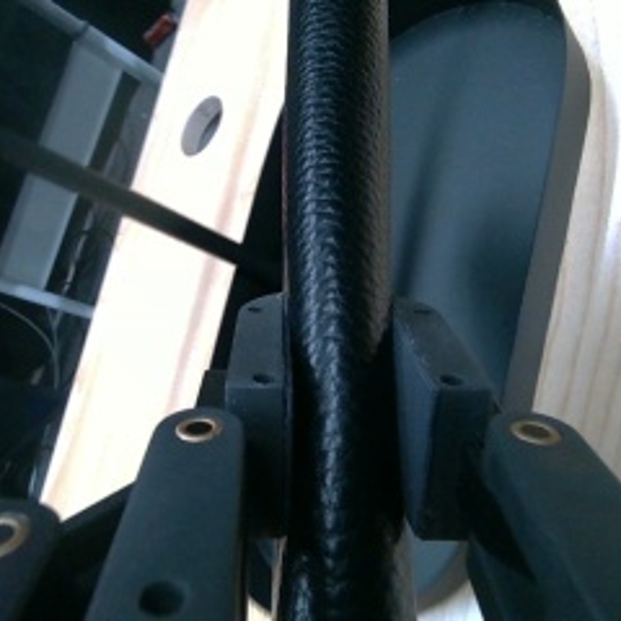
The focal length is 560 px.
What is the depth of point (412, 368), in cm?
8.5
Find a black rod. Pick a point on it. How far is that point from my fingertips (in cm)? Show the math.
Where the fingertips would meet: at (327, 348), depth ≈ 11.4 cm
Black rod: at (335, 260), depth ≈ 9.7 cm
Forward = object depth − fingertip depth = 9.7 − 11.4 = -1.7 cm
Right of the fingertips ≈ 0.0 cm
Down from the fingertips ≈ -1.6 cm
Distance = √(forward² + right² + down²) = √((-1.7)² + 0.0² + (-1.6)²) = 2.3 cm
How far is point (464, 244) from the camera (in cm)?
24.3
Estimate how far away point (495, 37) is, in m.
0.26
